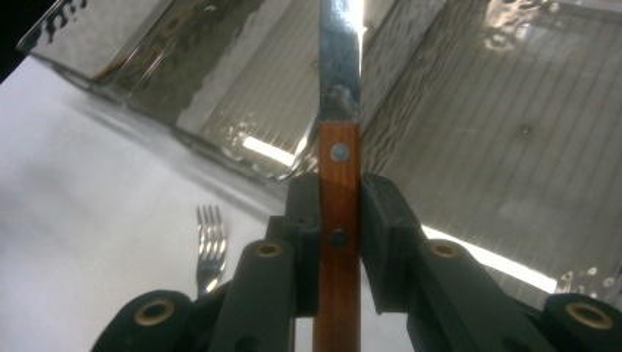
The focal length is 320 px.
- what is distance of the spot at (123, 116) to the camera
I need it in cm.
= 34.6
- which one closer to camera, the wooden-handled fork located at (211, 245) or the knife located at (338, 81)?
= knife
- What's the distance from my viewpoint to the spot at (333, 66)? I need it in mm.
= 88
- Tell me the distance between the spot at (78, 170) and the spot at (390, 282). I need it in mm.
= 371
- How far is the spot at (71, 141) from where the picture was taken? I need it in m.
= 0.352
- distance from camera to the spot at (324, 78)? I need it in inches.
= 3.4
